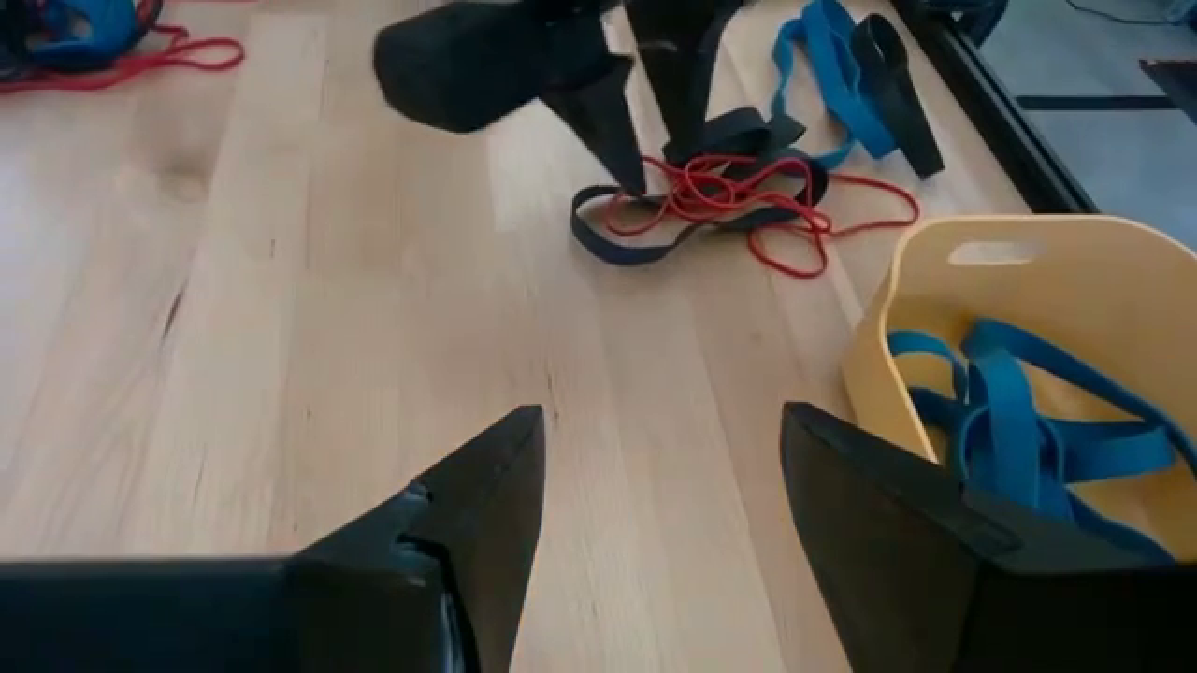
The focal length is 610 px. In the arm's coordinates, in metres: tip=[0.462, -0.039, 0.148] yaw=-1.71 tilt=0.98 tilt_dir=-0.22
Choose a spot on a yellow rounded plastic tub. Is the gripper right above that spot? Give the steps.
Yellow rounded plastic tub: pixel (973, 300)
Going straight down, the gripper lands at: (577, 606)
Gap right in the picture ≈ 0.185 m
Gap up in the picture ≈ 0.135 m
Picture right, in the arm's axes = (cos(yaw), sin(yaw)) = (cos(-1.71), sin(-1.71)) = (-0.139, -0.990)
Picture up, in the arm's axes = (-sin(yaw), cos(yaw)) = (0.990, -0.139)
Move = gap right × picture right + gap up × picture up = 0.185 × (-0.139, -0.990) + 0.135 × (0.990, -0.139) = (0.108, -0.202) m
New position = tip + move = (0.462, -0.039) + (0.108, -0.202) = (0.570, -0.241) m
Length of the move = √(0.108² + (-0.202)²) = 0.229 m
Lined up (within 0.02 m)? 0.229 ≥ 0.02, so no
